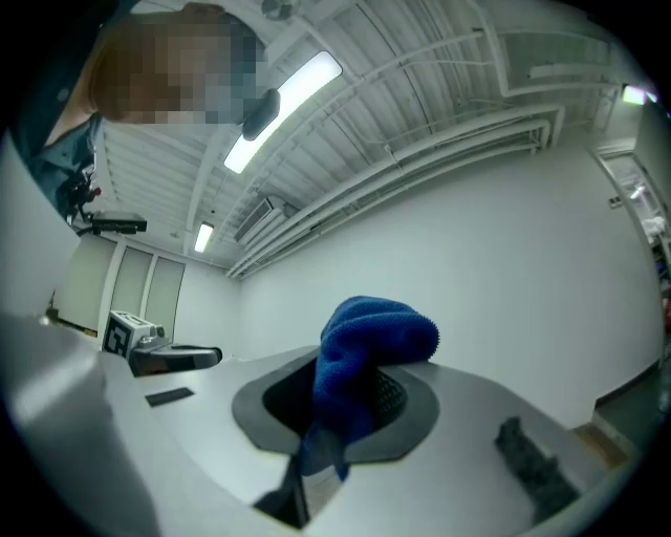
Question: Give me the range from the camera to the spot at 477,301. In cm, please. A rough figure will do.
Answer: About 92 cm

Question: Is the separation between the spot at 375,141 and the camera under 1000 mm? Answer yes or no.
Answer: No

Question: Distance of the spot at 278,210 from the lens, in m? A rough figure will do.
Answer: About 1.97 m

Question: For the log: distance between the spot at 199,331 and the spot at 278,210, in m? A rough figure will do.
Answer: About 3.71 m

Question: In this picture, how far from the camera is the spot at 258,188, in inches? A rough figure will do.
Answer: About 73 in

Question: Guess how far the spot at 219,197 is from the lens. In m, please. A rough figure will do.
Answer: About 1.93 m

